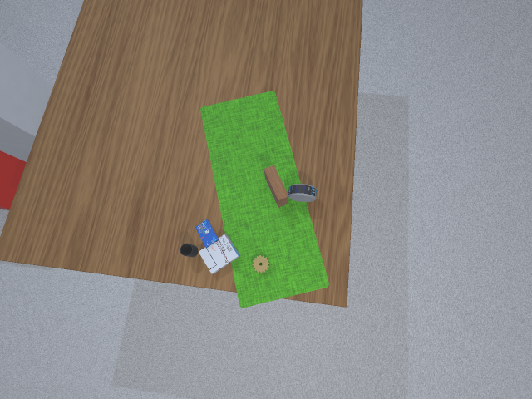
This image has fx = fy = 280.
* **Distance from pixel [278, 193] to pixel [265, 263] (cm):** 21 cm
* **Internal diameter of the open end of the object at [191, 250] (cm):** 3 cm
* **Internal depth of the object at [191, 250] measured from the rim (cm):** 6 cm
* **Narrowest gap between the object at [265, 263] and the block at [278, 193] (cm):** 16 cm
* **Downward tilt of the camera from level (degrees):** 75 deg
